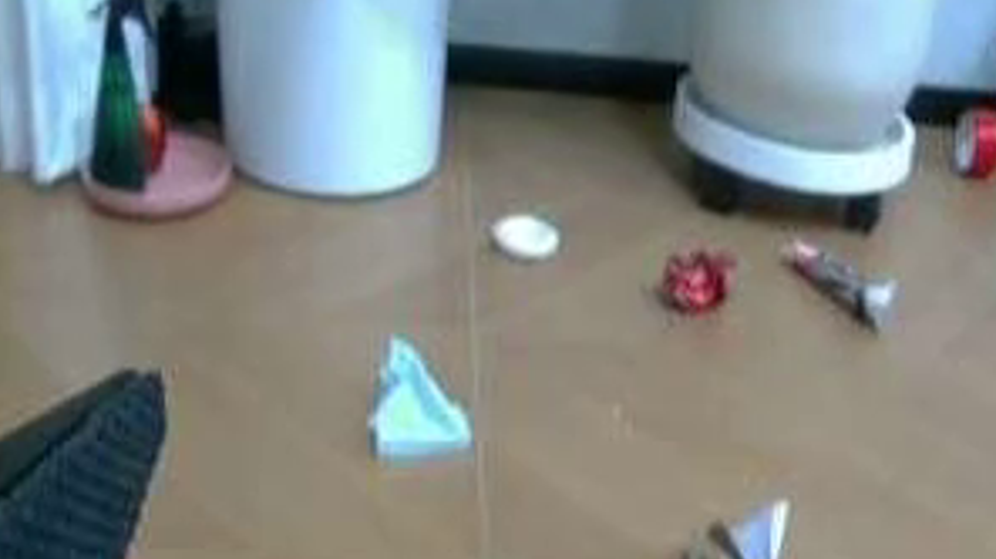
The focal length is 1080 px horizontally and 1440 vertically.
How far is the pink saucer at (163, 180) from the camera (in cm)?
164.0
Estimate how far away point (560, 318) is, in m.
1.406
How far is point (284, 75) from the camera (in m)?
1.566
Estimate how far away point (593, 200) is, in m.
1.718
